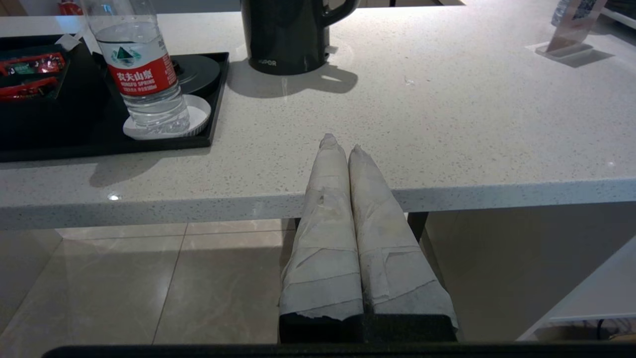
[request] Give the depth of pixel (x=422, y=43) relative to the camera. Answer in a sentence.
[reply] Pixel (x=422, y=43) has a depth from the camera of 59.0cm.
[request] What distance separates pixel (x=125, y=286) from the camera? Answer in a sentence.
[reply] Relative to the camera, pixel (x=125, y=286) sits at a depth of 122.4cm.
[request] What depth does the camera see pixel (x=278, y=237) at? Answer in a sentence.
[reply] Pixel (x=278, y=237) is at a depth of 137.1cm.
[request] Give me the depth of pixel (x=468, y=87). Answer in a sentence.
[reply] The camera depth at pixel (x=468, y=87) is 47.0cm.
